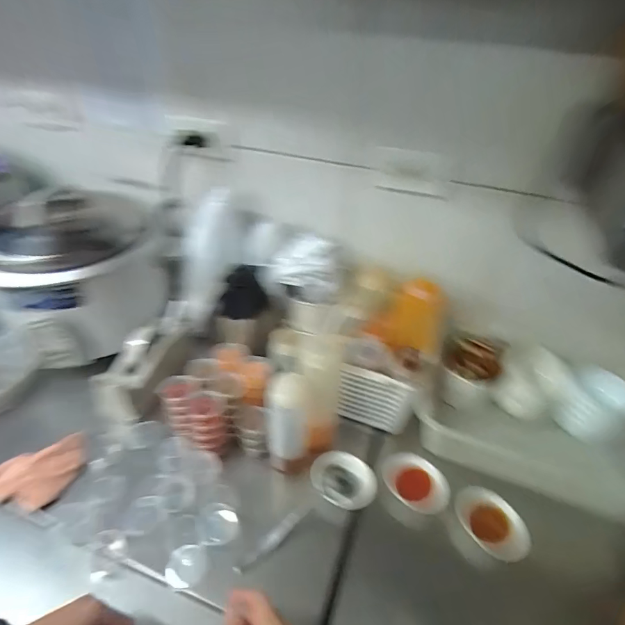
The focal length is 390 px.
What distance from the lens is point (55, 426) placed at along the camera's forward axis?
73.0 centimetres

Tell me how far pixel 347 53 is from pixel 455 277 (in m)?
0.470

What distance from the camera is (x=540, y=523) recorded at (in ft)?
2.476

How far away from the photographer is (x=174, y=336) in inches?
30.27

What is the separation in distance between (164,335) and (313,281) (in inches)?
12.33

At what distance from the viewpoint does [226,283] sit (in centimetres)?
70.5

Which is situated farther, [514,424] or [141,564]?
[514,424]

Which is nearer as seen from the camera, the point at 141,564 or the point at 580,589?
the point at 141,564

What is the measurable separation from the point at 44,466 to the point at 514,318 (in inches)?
32.74

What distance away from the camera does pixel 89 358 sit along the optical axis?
0.788m

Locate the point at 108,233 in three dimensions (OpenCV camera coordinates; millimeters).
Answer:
(-393, -152, 751)

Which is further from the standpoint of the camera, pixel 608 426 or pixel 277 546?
pixel 608 426

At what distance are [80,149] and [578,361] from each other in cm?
116.9

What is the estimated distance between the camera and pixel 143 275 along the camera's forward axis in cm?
81.8

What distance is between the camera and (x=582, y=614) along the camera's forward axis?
2.207ft

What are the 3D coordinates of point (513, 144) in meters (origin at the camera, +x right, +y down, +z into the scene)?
(0.312, -0.260, 0.620)

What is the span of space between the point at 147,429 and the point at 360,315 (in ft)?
1.433

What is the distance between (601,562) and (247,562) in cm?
63.9

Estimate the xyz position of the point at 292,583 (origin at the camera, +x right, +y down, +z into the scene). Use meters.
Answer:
(-0.027, 0.361, 0.509)

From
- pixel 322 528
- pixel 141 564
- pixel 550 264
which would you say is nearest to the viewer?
pixel 141 564

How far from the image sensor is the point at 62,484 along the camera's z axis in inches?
23.16

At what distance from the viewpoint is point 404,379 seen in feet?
2.065

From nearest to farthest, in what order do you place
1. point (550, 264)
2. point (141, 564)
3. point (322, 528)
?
point (141, 564), point (322, 528), point (550, 264)
